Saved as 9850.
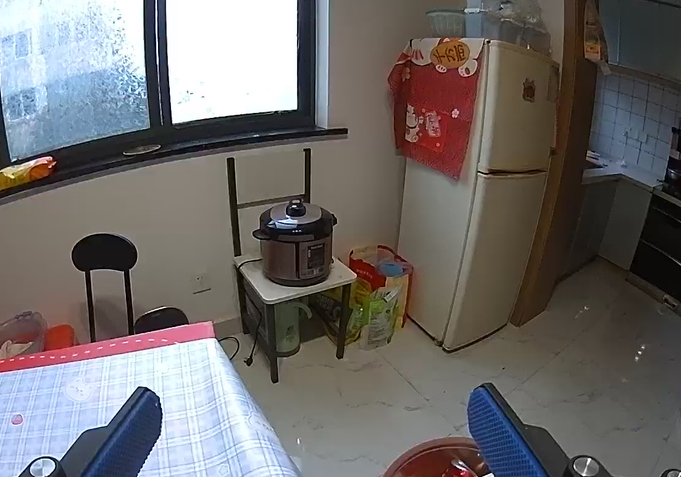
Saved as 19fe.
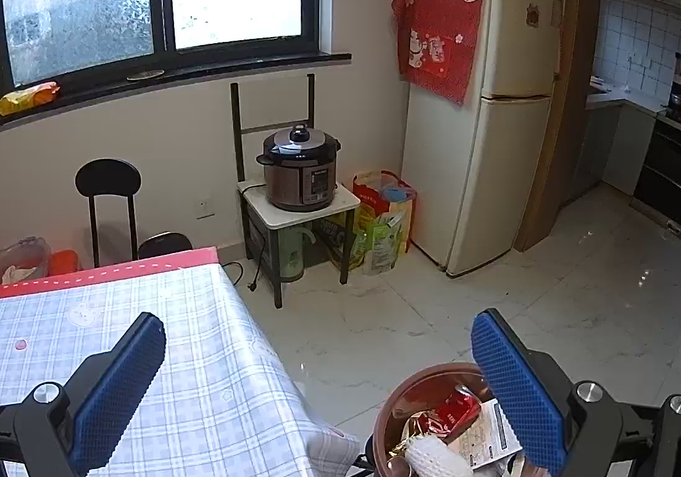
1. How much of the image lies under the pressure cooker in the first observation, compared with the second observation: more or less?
less
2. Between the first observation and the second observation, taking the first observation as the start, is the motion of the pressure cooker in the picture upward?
yes
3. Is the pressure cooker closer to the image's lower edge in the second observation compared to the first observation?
no
